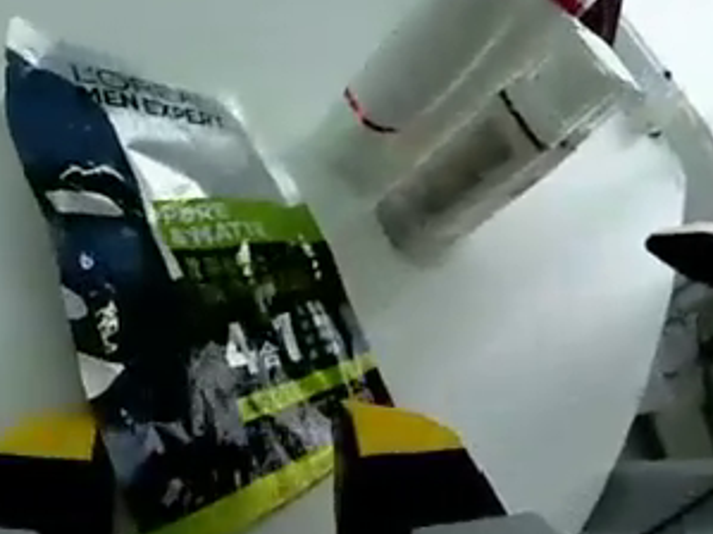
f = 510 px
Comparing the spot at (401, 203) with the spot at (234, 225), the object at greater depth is the spot at (401, 203).
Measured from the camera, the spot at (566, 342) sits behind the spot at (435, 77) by 11.3 cm.
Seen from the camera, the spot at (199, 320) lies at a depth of 14.4 cm.
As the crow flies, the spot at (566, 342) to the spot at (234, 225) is 22.9 cm.
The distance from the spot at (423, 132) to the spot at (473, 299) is 9.0 cm.
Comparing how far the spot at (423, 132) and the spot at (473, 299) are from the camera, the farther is the spot at (473, 299).
